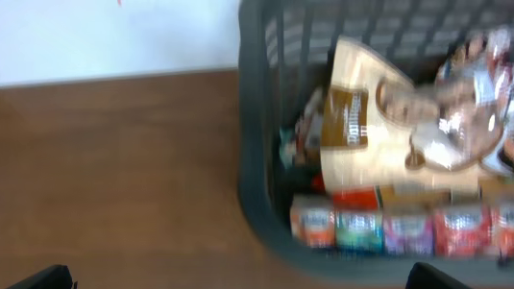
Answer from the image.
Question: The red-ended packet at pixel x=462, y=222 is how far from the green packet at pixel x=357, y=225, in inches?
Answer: 4.2 in

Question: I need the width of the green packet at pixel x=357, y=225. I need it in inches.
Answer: 2.0 in

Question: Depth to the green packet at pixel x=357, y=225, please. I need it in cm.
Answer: 36.3 cm

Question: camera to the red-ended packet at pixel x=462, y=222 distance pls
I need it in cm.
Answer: 33.8 cm

